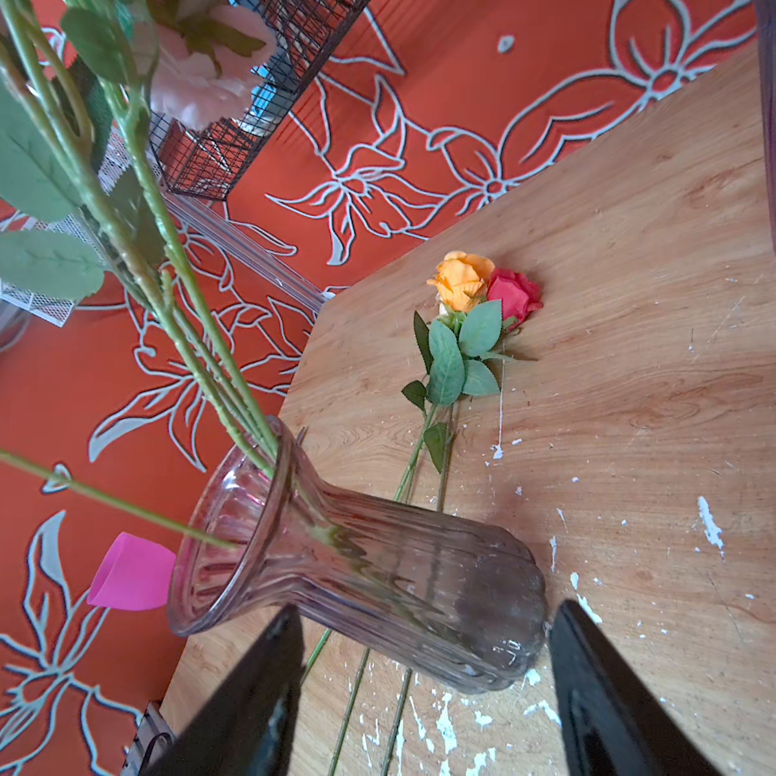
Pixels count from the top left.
**Of the statements the vase at (416, 580) is nearer or the small red rose at (511, 286) is nearer, regarding closeness to the lens, which one is an error?**
The small red rose is nearer.

**If the vase at (416, 580) and the small red rose at (511, 286) were towed in a line straight toward the camera, would the vase at (416, 580) be in front?**
Yes.

